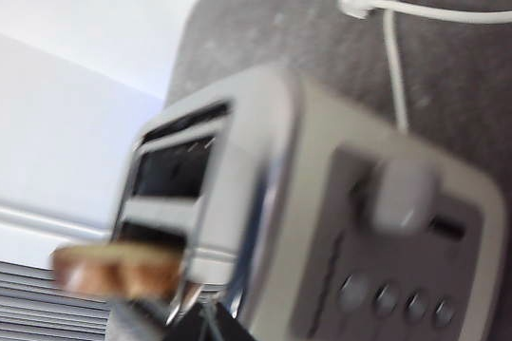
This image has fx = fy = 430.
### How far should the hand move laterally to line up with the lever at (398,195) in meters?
Right 0.075 meters.

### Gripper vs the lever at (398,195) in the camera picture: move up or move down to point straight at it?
Up.

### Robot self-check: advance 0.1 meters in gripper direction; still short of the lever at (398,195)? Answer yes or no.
No.

